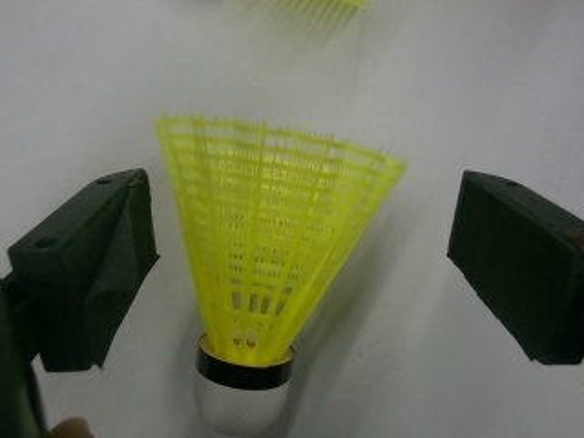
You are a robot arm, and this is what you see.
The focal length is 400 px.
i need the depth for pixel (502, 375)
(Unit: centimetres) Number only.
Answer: 13
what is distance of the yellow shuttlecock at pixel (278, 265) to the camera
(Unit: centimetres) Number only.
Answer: 9
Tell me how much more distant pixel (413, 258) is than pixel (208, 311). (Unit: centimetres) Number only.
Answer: 4
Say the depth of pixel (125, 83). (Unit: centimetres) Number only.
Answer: 14
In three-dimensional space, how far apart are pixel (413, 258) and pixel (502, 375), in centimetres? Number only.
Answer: 5
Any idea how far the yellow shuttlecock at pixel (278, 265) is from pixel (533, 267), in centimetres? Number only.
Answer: 5
